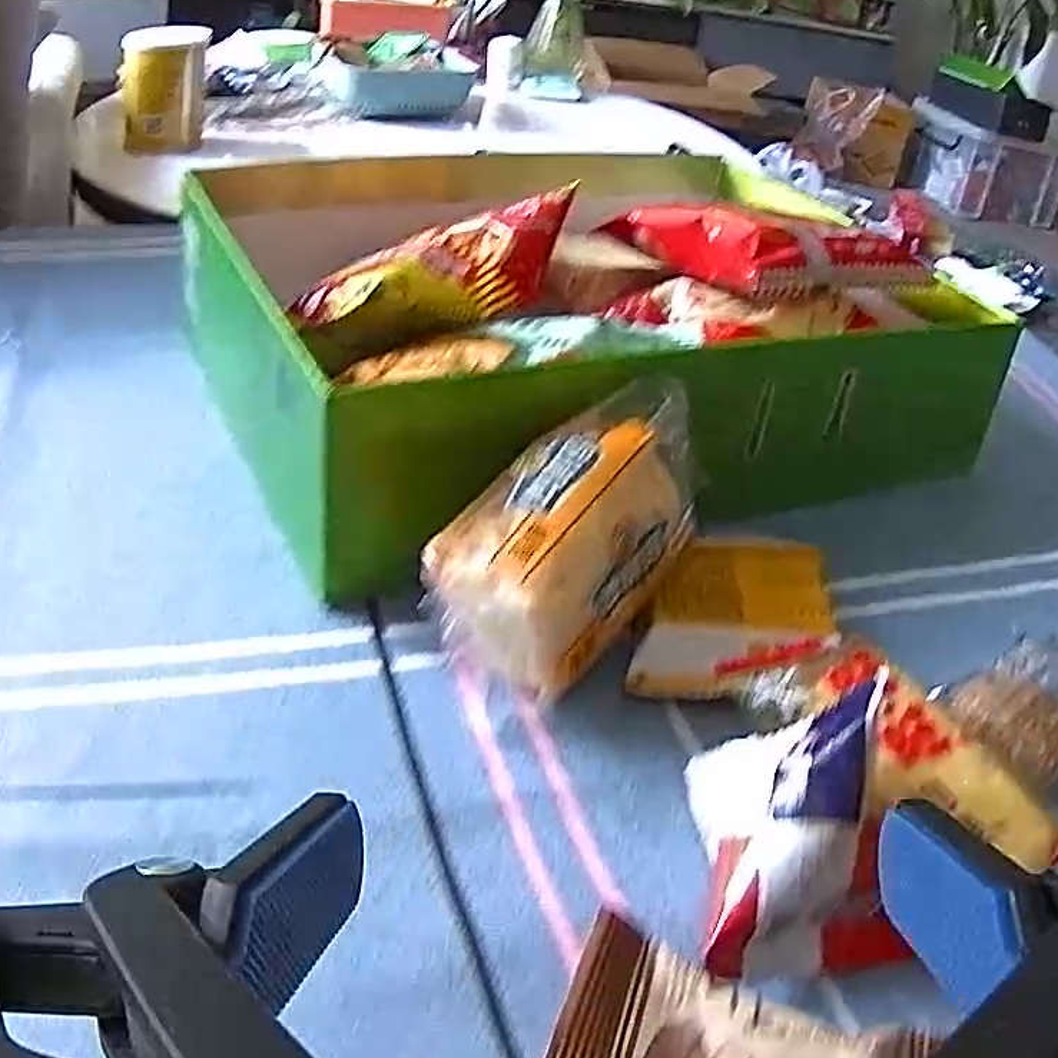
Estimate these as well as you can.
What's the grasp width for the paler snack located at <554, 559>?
2.0 inches
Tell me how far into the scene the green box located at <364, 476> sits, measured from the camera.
10.9 inches
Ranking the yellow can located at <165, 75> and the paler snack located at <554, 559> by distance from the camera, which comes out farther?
the yellow can
